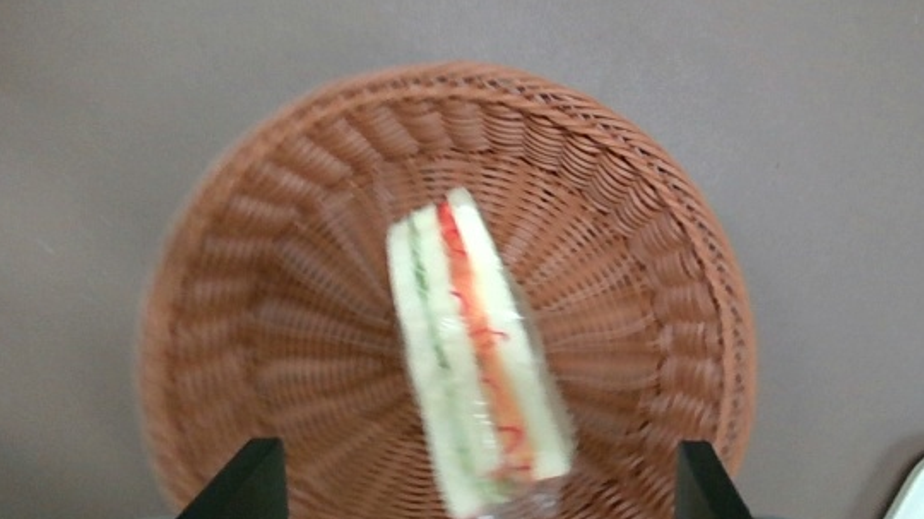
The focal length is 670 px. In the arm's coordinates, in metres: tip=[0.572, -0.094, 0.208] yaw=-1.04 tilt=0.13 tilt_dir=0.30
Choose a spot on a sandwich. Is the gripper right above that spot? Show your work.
Sandwich: pixel (471, 351)
Spot straight below the gripper: (495, 363)
Error right in the picture: about -0.010 m
Error up in the picture: about 0.003 m
Picture right, in the arm's axes = (cos(yaw), sin(yaw)) = (cos(-1.04), sin(-1.04)) = (0.506, -0.862)
Picture up, in the arm's axes = (-sin(yaw), cos(yaw)) = (0.862, 0.506)
Move = error right * picture right + error up * picture up = -0.010 * (0.506, -0.862) + 0.003 * (0.862, 0.506) = (-0.002, 0.010) m
New position = tip + move = (0.572, -0.094) + (-0.002, 0.010) = (0.570, -0.084) m
Distance to move = sqrt((-0.002)^2 + 0.010^2) = 0.010 m
Lined up (within 0.02 m)? 0.010 < 0.02, so yes
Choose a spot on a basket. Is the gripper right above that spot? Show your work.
Basket: pixel (293, 316)
Spot straight below the gripper: (495, 363)
Error right in the picture: about -0.110 m
Error up in the picture: about 0.006 m
Picture right, in the arm's axes = (cos(yaw), sin(yaw)) = (cos(-1.04), sin(-1.04)) = (0.506, -0.862)
Picture up, in the arm's axes = (-sin(yaw), cos(yaw)) = (0.862, 0.506)
Move = error right * picture right + error up * picture up = -0.110 * (0.506, -0.862) + 0.006 * (0.862, 0.506) = (-0.050, 0.098) m
New position = tip + move = (0.572, -0.094) + (-0.050, 0.098) = (0.522, 0.004) m
Distance to move = sqrt((-0.050)^2 + 0.098^2) = 0.110 m
Lined up (within 0.02 m)? 0.110 >= 0.02, so no
